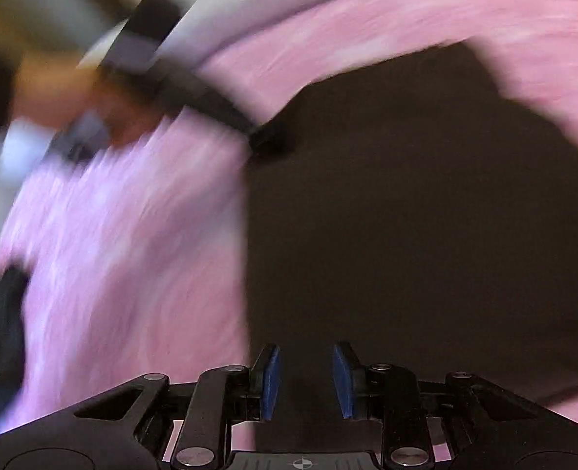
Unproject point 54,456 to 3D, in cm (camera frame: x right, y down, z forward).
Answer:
(-4.1, 3.7, 4.5)

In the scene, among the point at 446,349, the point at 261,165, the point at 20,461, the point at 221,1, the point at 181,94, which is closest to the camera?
the point at 20,461

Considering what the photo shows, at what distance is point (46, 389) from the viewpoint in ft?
1.034

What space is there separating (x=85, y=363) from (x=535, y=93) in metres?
0.460

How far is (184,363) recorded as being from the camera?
0.802 ft

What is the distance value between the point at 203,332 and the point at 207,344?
1.1 centimetres

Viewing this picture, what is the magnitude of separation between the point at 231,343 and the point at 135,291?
135mm

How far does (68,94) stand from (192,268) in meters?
0.168

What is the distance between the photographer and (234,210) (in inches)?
11.81

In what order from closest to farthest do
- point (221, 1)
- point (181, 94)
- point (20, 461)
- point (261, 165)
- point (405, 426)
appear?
point (20, 461) < point (405, 426) < point (181, 94) < point (261, 165) < point (221, 1)

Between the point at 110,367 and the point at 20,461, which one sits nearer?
the point at 20,461

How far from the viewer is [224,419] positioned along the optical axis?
0.068m

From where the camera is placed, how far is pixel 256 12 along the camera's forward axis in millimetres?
498

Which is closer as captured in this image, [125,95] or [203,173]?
[125,95]

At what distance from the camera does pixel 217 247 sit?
0.288 m

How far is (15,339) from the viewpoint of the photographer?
14.73 inches

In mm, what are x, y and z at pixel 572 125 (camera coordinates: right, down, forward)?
(196, -81, 191)

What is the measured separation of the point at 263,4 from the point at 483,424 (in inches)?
23.12

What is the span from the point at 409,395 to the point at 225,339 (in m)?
0.178

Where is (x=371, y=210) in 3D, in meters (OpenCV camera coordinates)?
(0.052, -0.016, 0.230)

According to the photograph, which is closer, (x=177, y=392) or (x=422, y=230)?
(x=177, y=392)

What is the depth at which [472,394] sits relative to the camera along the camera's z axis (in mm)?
71

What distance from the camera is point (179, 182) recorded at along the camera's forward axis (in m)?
0.372
